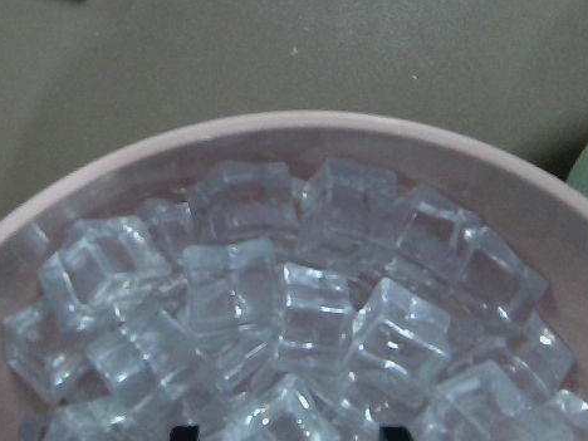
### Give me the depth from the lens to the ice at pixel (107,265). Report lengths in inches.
6.0 inches

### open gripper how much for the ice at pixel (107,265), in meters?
0.030 meters

